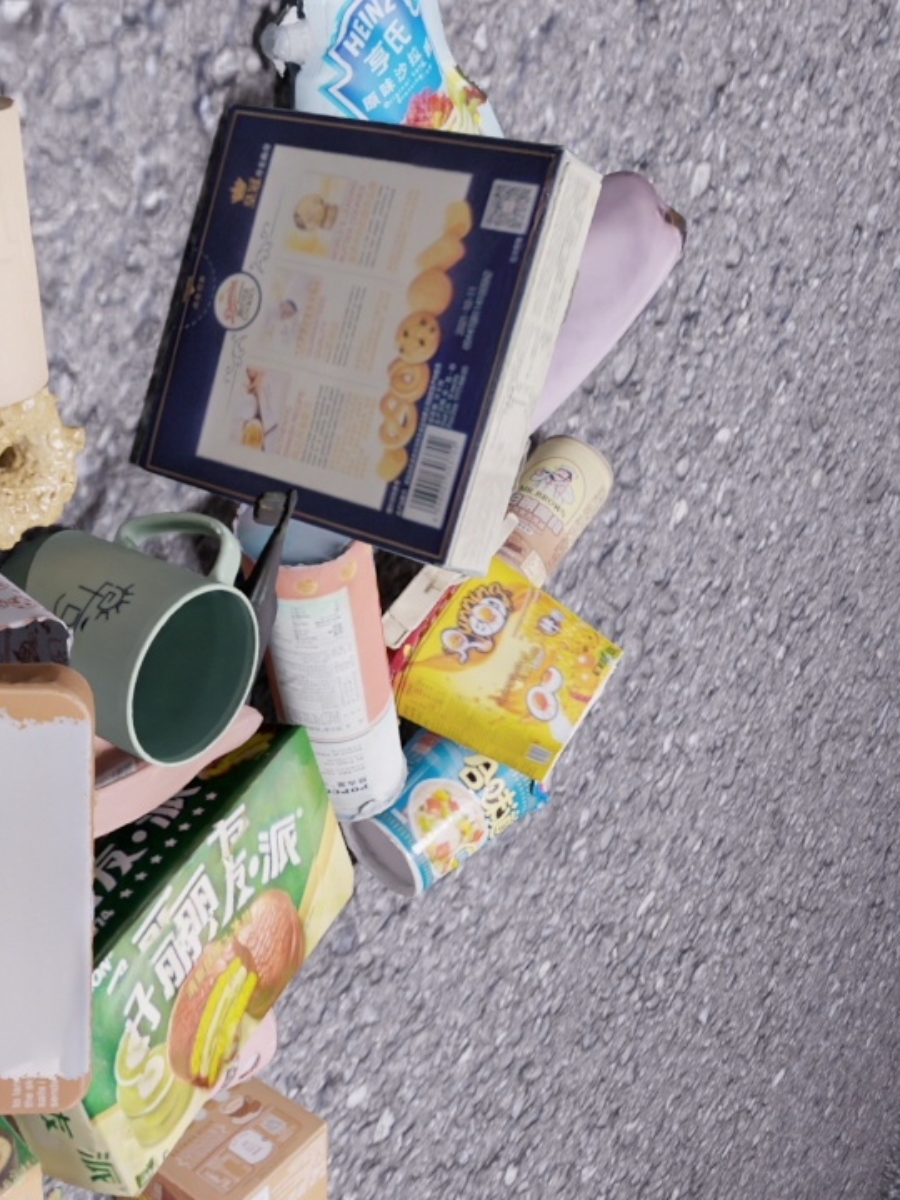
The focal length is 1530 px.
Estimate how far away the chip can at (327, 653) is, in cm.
83.5
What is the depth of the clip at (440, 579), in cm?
85.1
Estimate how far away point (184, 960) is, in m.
0.750
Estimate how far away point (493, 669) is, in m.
0.865
